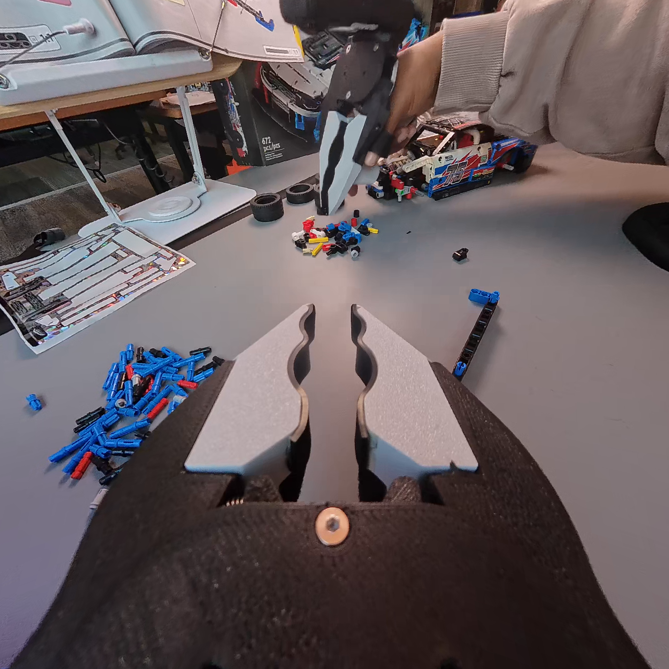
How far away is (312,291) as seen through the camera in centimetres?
27.6

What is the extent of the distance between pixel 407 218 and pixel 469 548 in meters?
0.368

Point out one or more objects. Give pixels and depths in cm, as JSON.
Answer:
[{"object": "sticker sheet", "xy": [83, 275], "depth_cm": 32.6}, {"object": "open instruction book", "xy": [145, 21], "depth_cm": 27.5}, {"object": "partly built race car", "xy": [452, 170], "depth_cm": 38.0}]

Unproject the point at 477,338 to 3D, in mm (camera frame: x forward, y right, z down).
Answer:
(201, 103, 3)

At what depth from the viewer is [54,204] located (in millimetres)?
2483

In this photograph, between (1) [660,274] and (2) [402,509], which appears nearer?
(2) [402,509]

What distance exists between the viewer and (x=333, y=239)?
1.114 ft

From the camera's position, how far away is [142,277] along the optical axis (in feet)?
1.014

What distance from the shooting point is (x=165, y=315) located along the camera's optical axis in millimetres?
268

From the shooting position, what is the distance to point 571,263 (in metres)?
0.272

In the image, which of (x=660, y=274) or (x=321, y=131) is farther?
(x=321, y=131)

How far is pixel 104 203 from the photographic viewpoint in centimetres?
38.1

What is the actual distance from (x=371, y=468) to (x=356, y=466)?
98mm

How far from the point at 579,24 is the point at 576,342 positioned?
0.924ft

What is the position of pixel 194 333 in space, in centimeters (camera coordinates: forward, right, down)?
(24.9, -12.4, -0.1)

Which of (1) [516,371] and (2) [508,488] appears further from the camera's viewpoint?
(1) [516,371]

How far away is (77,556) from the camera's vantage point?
0.163 feet

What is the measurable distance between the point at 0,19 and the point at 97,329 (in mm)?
266
